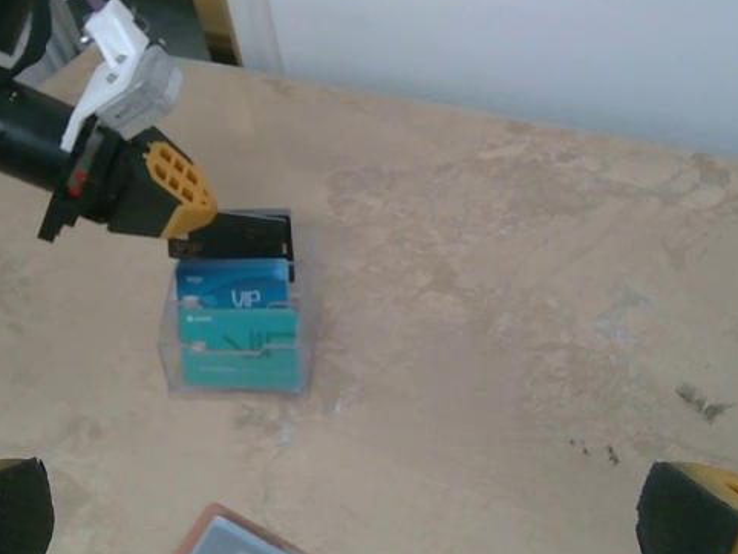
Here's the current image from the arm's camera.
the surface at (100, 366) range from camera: 468mm
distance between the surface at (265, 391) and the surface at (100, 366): 140mm
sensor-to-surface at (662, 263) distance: 493mm
